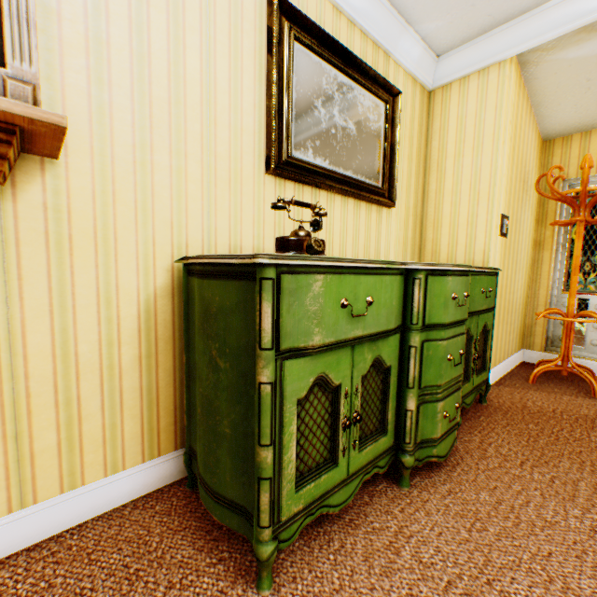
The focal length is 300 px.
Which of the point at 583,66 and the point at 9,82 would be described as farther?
the point at 583,66

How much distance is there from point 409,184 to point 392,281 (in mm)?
2031

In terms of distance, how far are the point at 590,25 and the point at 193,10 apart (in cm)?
309

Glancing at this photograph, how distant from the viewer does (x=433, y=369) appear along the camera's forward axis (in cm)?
158

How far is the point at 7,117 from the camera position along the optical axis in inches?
33.1

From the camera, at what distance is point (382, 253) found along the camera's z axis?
9.07 ft

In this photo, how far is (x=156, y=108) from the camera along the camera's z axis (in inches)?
55.2

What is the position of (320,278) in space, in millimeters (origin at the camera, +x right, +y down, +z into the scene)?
(77, -70, 1049)

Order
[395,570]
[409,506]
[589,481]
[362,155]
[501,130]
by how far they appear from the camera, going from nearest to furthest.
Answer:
[395,570] < [409,506] < [589,481] < [362,155] < [501,130]

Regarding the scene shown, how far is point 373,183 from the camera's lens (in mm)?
2545

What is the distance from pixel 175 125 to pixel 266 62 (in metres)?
0.75

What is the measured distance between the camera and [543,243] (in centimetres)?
377

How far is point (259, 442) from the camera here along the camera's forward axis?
1.00 meters

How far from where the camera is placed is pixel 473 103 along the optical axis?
2773 millimetres

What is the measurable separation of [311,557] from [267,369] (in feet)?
2.80

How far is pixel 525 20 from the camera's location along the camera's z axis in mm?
2373

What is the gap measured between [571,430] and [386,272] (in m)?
2.16

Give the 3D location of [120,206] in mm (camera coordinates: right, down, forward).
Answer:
(-798, -413, 1341)

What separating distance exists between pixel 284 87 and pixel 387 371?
5.83ft

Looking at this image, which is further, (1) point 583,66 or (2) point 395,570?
(1) point 583,66

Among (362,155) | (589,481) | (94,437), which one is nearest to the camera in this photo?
(94,437)

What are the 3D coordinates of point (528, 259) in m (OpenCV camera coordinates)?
(2.91, -0.49, 3.77)

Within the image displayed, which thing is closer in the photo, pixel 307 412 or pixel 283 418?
pixel 283 418
